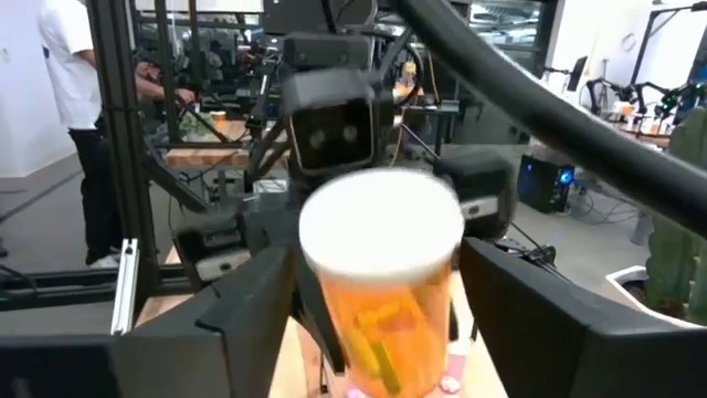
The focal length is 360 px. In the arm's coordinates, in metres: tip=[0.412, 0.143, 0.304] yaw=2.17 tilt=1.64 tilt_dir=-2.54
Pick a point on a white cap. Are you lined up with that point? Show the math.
White cap: at (381, 220)
Going straight down, the gripper lands at: (385, 257)
Offset right in the image: about -0.002 m
Offset up in the image: about -0.008 m, ignoring height (the point only appears above the landing spot because of the viewpoint)
Image right, in the arm's axes = (cos(yaw), sin(yaw)) = (cos(2.17), sin(2.17)) = (-0.564, 0.826)
Image up, in the arm's axes = (-sin(yaw), cos(yaw)) = (-0.826, -0.564)
Move = offset right * image right + offset up * image up = -0.002 * (-0.564, 0.826) + (-0.008) * (-0.826, -0.564) = (0.008, 0.003) m
New position = tip + move = (0.412, 0.143) + (0.008, 0.003) = (0.420, 0.146) m
Distance to move = sqrt(0.008^2 + 0.003^2) = 0.009 m
Lined up (within 0.02 m)? 0.009 < 0.02, so yes
